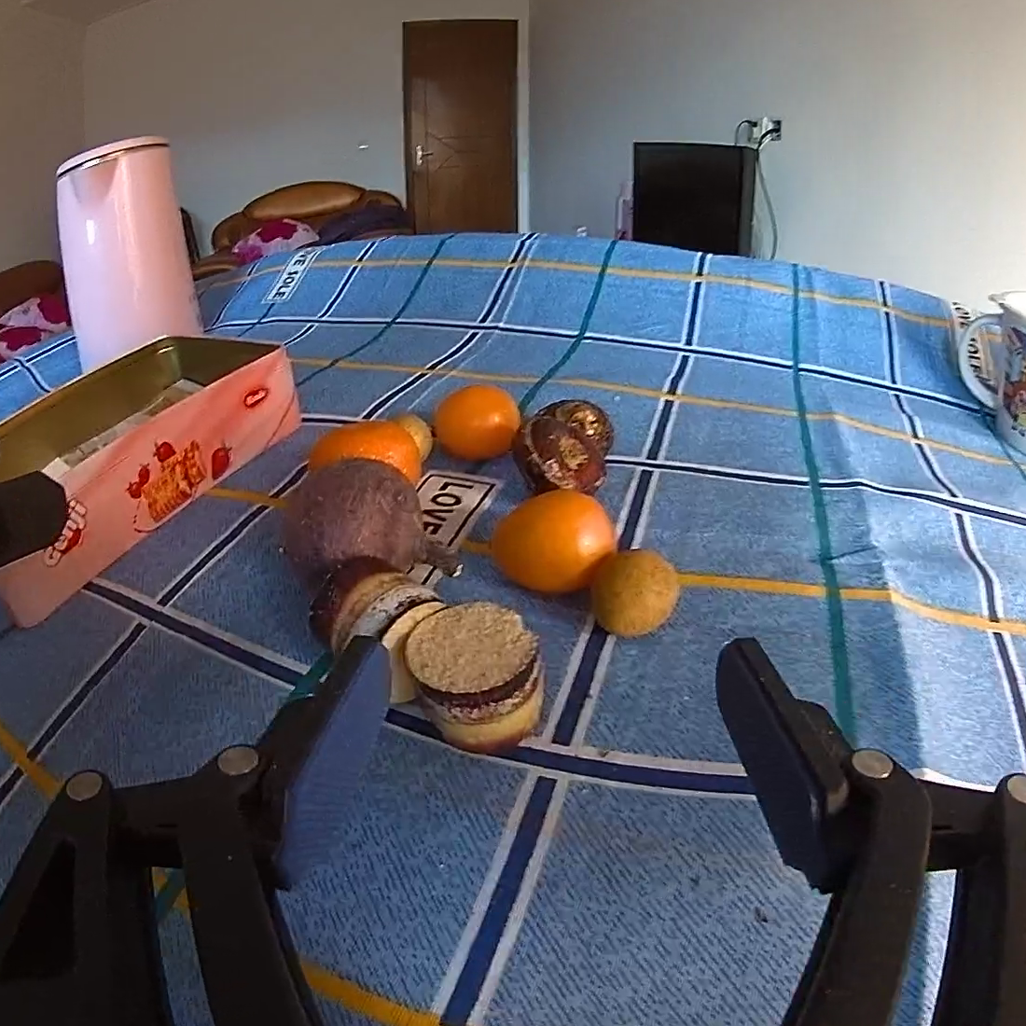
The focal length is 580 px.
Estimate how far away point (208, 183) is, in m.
3.220
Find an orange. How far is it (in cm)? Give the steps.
Location: (556, 536)
Opposite edges: (510, 579), (601, 507)
Size in the image = sqrt((601 - 510)^2 + (579 - 507)^2) = 116 px
True size: about 3.8 cm
Distance from the camera = focal length * true size / size in the image = 580 * 3.8 / 116 = 19.0 cm
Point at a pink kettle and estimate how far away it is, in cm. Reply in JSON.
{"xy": [126, 267], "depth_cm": 37.2}
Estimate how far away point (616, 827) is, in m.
0.122
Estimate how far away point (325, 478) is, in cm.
17.3
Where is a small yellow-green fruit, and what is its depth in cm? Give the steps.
Location: (634, 587)
Opposite edges: (591, 593), (678, 593)
Size in the image = 678 - 591 = 87 px
True size: about 2.7 cm
Distance from the camera = focal length * true size / size in the image = 580 * 2.7 / 87 = 18.0 cm
